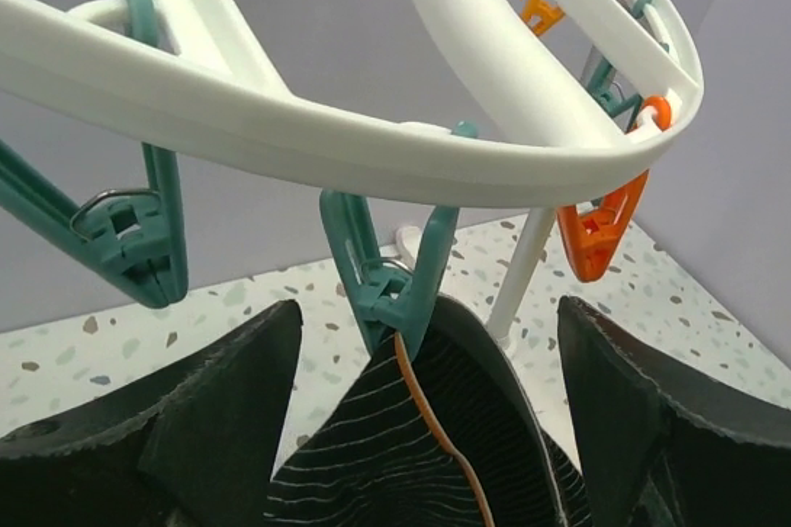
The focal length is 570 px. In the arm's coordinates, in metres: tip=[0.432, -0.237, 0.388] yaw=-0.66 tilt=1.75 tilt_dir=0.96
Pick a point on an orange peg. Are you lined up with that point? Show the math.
Orange peg: pixel (598, 233)
Going straight down, the gripper lands at: (424, 329)
Gap right in the picture: about 0.061 m
Gap up in the picture: about 0.055 m
Picture right, in the arm's axes = (cos(yaw), sin(yaw)) = (cos(-0.66), sin(-0.66)) = (0.790, -0.613)
Picture up, in the arm's axes = (-sin(yaw), cos(yaw)) = (0.613, 0.790)
Move = gap right * picture right + gap up * picture up = 0.061 * (0.790, -0.613) + 0.055 * (0.613, 0.790) = (0.082, 0.006) m
New position = tip + move = (0.432, -0.237) + (0.082, 0.006) = (0.514, -0.231) m
Distance to move = sqrt(0.082^2 + 0.006^2) = 0.082 m
Lined up (within 0.02 m)? 0.082 >= 0.02, so no
